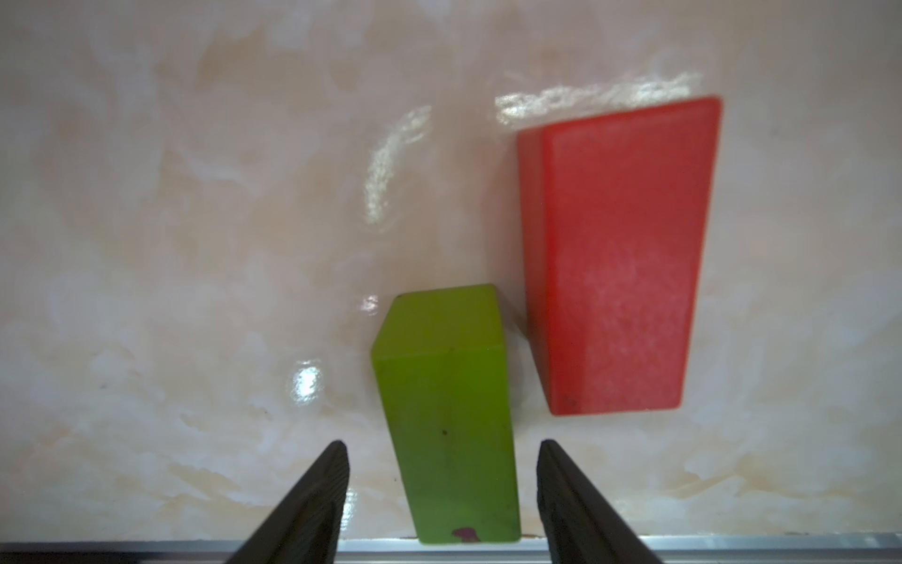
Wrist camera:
[request] please estimate depth for the green block seen at x=439, y=359
Answer in meters.
[reply] 0.067 m
[request] please estimate depth for the red block seen at x=615, y=175
Answer in meters.
[reply] 0.055 m
[request] In which lateral direction, left or right, does the red block seen at x=615, y=175 sit relative to the gripper?
[reply] right
[request] End effector frame, image vertical: up or down toward the green block seen at x=439, y=359?
[reply] up
[request] On the wrist camera, does the arm need to shift up or down to be pointed dead at the red block seen at x=615, y=175?
[reply] up
